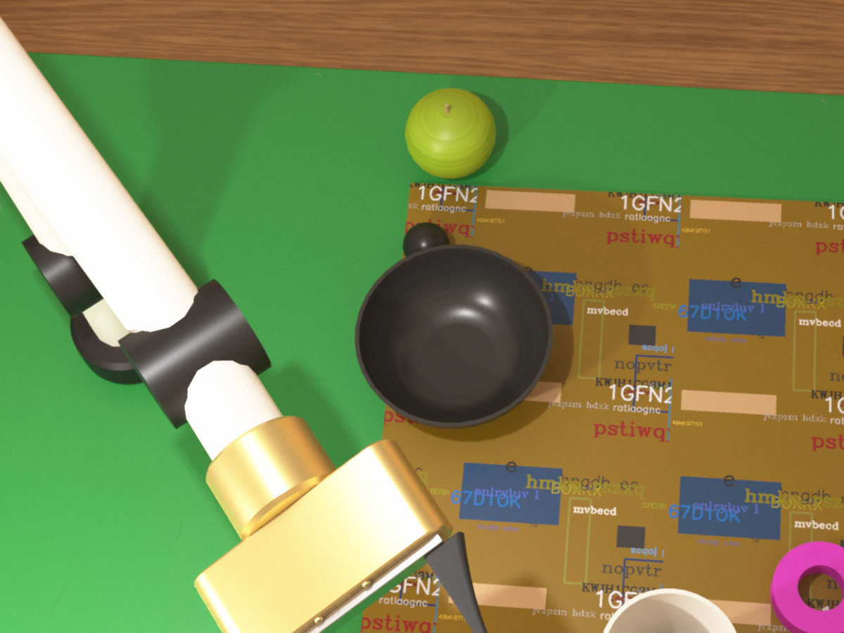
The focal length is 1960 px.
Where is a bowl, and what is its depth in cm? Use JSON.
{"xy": [454, 336], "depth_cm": 144.0}
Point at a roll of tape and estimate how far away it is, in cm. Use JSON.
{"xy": [789, 595], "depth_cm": 132.6}
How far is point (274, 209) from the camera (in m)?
1.503
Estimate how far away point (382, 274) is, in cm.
141.5
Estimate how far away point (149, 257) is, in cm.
114.1
